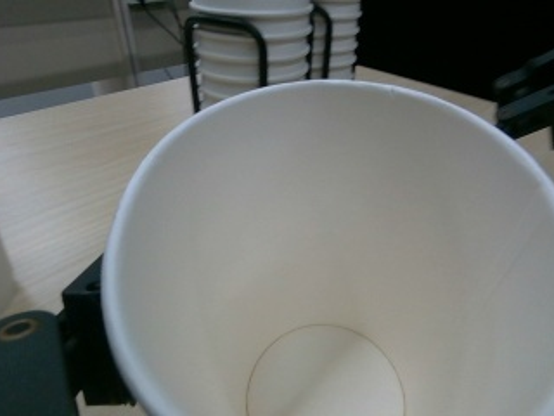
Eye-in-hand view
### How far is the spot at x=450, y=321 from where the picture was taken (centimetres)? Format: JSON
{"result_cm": 9.1}

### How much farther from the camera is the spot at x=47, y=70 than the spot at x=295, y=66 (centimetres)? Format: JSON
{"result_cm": 120.0}

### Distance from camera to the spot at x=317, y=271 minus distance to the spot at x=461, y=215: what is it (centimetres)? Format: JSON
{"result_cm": 4.9}

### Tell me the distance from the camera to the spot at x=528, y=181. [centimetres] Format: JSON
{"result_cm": 6.4}

